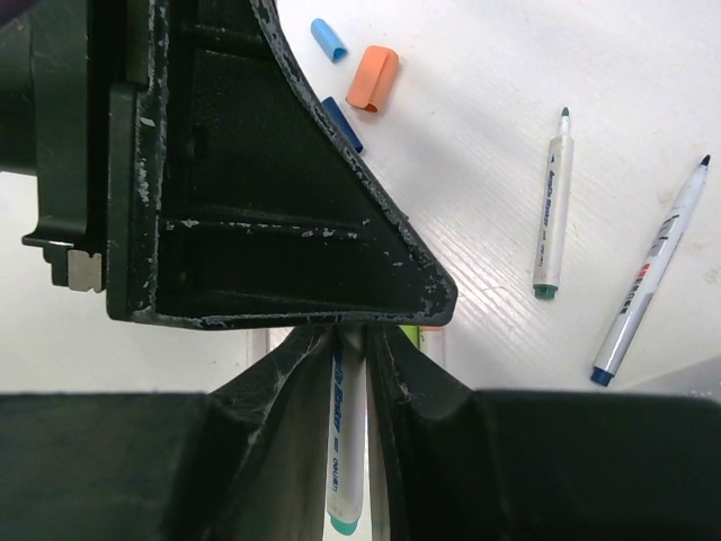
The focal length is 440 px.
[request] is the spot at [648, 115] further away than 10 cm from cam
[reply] yes
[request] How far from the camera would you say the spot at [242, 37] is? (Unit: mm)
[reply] 90 mm
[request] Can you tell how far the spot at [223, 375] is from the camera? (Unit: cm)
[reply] 29.0 cm
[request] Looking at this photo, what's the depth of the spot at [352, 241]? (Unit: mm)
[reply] 112 mm
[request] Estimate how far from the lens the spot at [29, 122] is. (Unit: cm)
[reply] 9.7 cm
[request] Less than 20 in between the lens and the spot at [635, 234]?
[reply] yes
